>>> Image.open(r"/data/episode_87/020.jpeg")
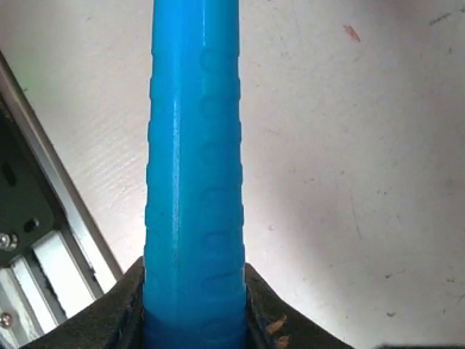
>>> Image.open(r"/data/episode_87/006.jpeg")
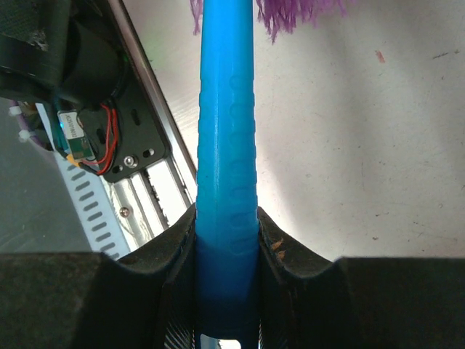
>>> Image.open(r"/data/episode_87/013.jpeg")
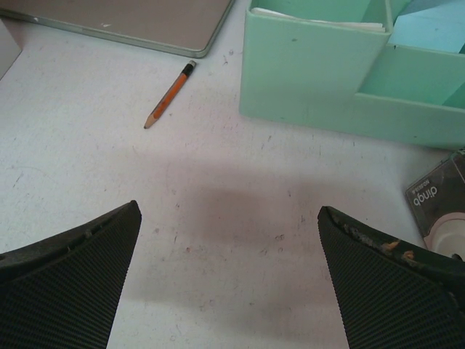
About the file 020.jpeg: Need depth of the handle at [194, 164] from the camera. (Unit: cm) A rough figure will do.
9 cm

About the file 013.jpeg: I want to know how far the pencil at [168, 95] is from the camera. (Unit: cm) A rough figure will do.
25 cm

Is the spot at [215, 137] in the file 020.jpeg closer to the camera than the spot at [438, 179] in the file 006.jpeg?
yes

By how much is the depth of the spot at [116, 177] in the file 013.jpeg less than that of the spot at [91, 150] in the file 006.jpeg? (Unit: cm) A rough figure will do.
6 cm

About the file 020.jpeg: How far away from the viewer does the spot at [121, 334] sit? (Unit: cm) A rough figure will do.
8 cm

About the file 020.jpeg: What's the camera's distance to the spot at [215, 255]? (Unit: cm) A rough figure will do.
9 cm

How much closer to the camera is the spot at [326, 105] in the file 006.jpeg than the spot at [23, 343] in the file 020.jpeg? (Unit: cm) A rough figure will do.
4 cm

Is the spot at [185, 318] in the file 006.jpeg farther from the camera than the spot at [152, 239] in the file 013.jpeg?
no

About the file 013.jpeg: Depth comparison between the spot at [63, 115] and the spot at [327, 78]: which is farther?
the spot at [63, 115]

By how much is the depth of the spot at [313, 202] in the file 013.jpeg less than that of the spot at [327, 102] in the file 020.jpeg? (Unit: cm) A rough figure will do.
4 cm

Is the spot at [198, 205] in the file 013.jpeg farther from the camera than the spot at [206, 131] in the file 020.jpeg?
yes

